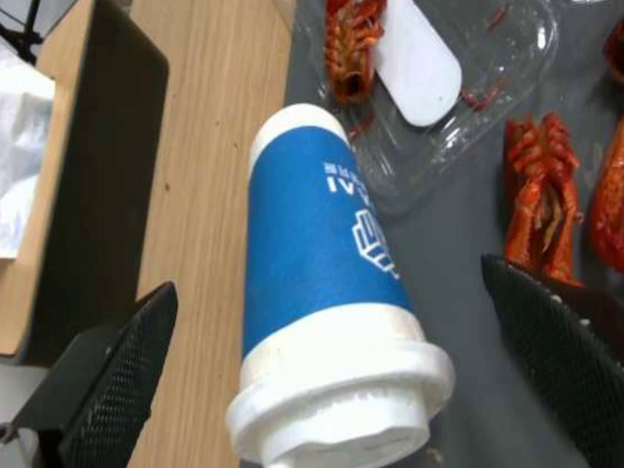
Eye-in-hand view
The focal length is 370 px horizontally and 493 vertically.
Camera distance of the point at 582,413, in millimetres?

84 millimetres or so.

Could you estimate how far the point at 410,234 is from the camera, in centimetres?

About 21.2 centimetres.

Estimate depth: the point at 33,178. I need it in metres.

0.274 metres, roughly.

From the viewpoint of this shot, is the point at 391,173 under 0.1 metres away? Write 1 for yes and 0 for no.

0

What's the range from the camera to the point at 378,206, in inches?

Its depth is about 8.8 inches.

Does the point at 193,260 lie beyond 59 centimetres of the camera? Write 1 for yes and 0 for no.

0

